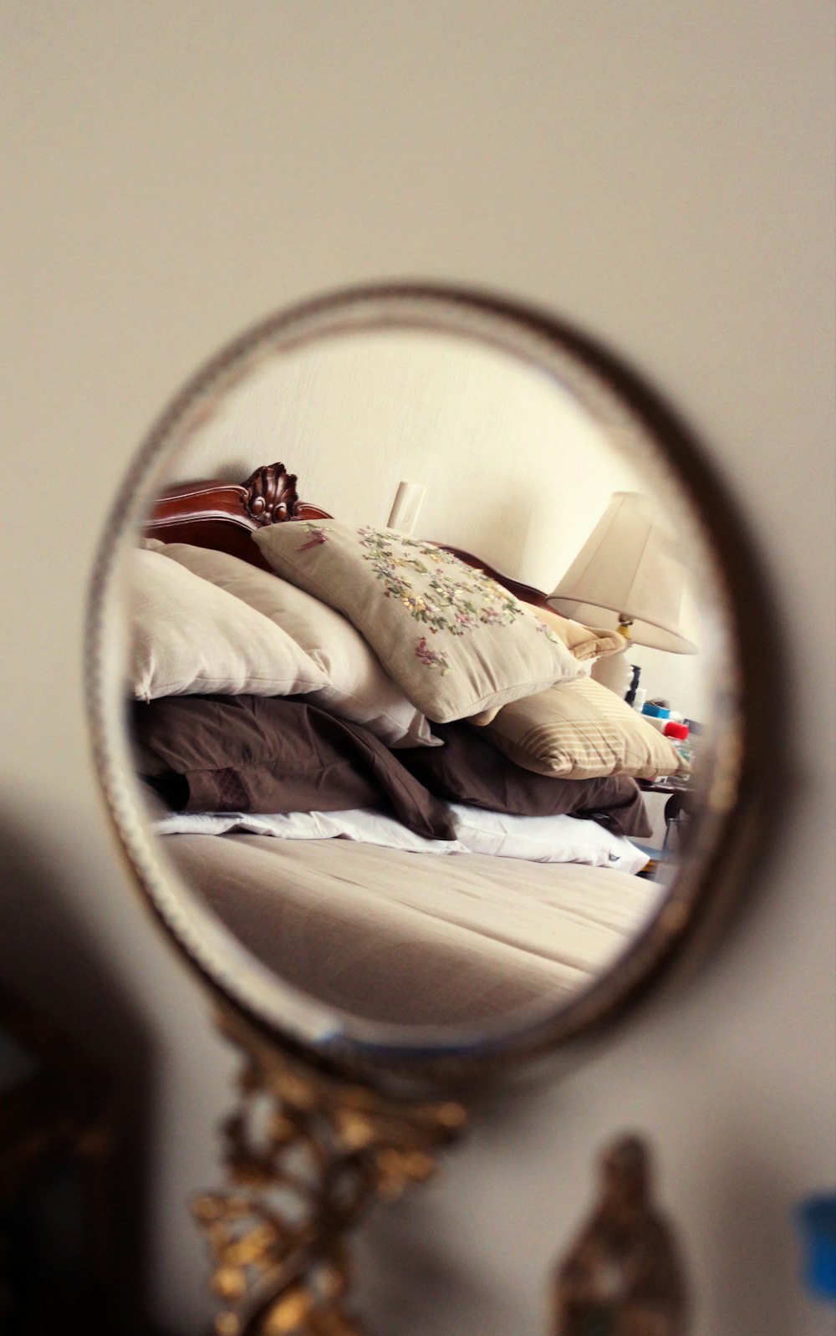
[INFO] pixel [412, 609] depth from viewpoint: 0.512 m
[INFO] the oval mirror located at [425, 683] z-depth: 0.505 m
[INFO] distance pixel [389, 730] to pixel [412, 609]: 0.038 m
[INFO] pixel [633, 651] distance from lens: 0.453 m
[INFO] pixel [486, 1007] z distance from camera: 0.467 m
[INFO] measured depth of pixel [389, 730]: 0.517 m
